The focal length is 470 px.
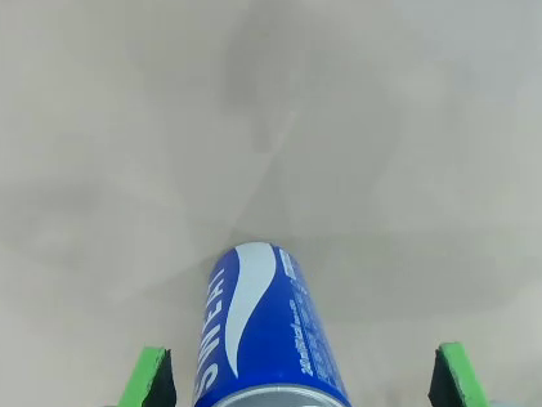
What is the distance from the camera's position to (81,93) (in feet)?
0.718

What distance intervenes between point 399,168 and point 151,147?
129 millimetres

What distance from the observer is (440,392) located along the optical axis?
0.396ft

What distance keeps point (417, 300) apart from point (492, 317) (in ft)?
0.190

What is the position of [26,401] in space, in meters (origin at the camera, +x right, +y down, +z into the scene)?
(-0.159, 0.127, 0.255)

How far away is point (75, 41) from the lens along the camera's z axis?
213 mm

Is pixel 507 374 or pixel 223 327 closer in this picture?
pixel 223 327

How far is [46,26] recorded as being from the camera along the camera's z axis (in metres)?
0.209

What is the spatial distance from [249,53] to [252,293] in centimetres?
11.7

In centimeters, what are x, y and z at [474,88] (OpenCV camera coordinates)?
(11.1, -6.4, 23.5)

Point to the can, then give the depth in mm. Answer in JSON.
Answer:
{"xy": [267, 389], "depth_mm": 121}

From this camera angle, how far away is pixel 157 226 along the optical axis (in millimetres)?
237

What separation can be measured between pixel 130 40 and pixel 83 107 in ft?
0.136

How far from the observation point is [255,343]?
142 millimetres

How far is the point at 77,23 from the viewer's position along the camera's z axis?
8.30 inches

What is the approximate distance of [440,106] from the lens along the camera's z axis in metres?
0.236

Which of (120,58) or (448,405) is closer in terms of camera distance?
(448,405)

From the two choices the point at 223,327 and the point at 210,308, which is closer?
the point at 223,327
